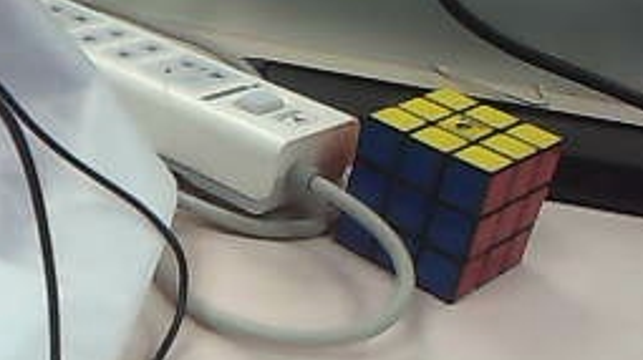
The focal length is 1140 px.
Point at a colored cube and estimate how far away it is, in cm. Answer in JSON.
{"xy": [452, 167], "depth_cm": 41.8}
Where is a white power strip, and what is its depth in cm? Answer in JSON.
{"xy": [228, 129], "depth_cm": 45.2}
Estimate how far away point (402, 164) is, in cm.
43.3
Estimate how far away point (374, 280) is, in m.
0.446
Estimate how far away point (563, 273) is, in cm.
47.3
